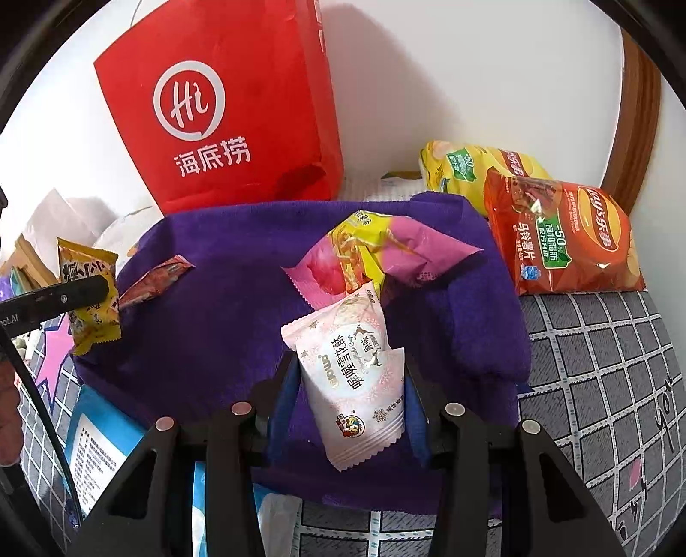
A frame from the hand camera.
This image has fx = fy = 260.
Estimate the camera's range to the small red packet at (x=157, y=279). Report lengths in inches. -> approx. 8.1 in
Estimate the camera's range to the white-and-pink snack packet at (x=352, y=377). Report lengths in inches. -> approx. 3.7 in
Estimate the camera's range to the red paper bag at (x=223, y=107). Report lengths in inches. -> approx. 6.5 in
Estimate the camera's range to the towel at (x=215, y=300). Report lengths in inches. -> approx. 7.9 in
